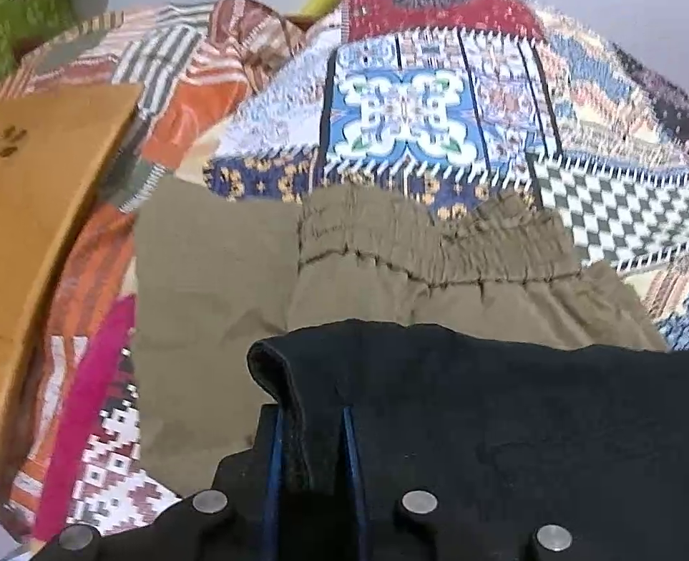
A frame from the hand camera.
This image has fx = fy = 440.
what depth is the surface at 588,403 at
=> About 16.3 centimeters
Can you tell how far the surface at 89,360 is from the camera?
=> About 22.6 centimeters
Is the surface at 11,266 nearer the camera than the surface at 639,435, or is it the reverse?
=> The surface at 639,435
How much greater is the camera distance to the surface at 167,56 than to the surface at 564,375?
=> About 39.9 centimeters
